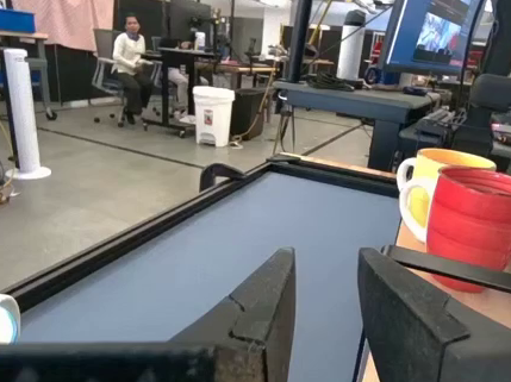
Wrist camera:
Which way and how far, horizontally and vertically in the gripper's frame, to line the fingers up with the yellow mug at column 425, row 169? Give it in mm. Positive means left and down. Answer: (-140, 66)
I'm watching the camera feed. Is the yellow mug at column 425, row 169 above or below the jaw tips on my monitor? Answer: above
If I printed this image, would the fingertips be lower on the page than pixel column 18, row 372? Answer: no
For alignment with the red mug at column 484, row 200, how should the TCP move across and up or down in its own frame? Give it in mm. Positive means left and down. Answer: (-159, 64)
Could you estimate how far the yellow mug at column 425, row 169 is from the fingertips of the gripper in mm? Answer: 361
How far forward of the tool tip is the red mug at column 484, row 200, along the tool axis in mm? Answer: 222
